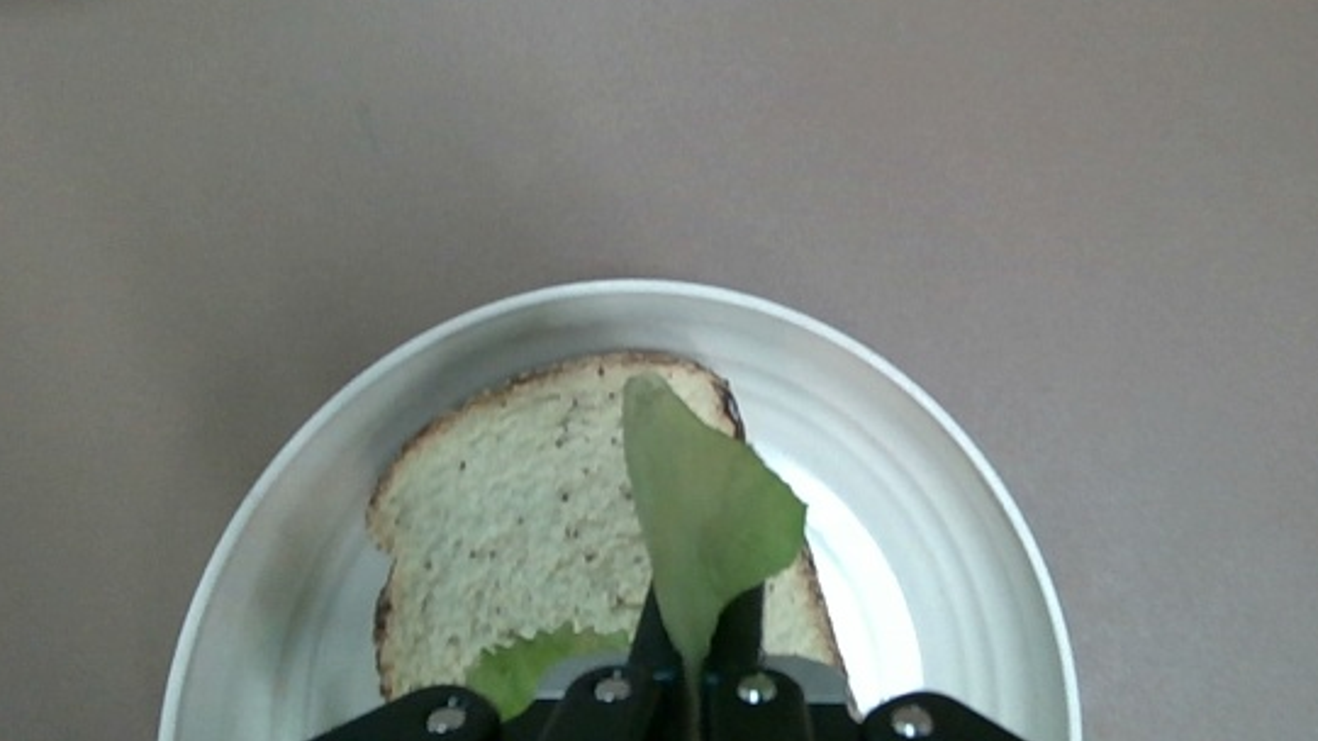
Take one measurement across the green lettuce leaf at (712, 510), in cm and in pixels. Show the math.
Physical size: about 2.3 cm
Endpoints: (642, 527), (789, 492)
Size in the image = sqrt((789 - 642)^2 + (527 - 492)^2) = 151 px
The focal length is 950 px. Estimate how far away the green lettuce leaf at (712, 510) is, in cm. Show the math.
Distance = focal length * physical size / size in the image = 950 * 2.3 / 151 = 14.5 cm
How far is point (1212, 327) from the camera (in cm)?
25.0
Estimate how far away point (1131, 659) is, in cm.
23.2
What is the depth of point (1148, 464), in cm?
24.2
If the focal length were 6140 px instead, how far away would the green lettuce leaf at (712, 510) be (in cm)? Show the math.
Distance = focal length * physical size / size in the image = 6140 * 2.3 / 151 = 93.5 cm
